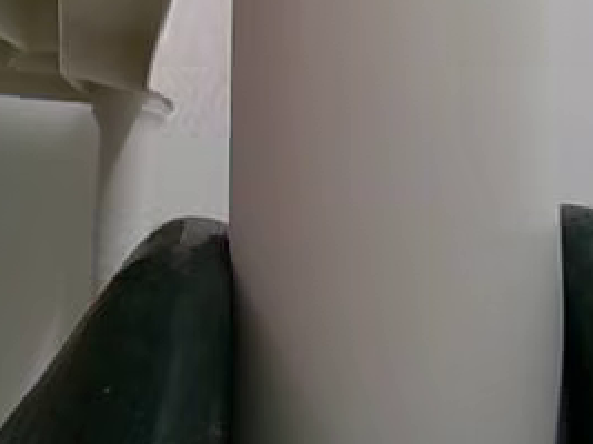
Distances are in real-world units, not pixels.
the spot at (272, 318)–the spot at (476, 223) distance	0.019 m
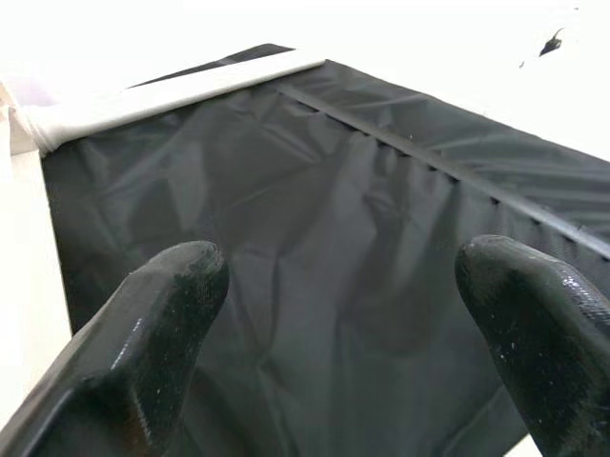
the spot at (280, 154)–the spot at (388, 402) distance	0.245 m
